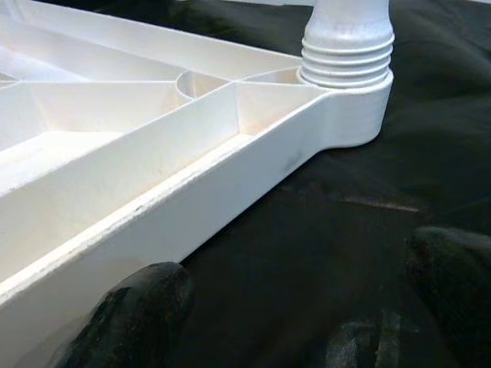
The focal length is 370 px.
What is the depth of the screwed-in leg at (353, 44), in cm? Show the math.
Actual span ≈ 4.6 cm
Endpoints: (302, 44), (392, 44)
Apparent span = 392 − 302 = 90 px
Distance = focal length × actual span / apparent span = 370 × 4.6 / 90 = 18.9 cm
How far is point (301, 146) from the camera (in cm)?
18.5
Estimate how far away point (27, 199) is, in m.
0.125
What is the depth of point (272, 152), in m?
0.159
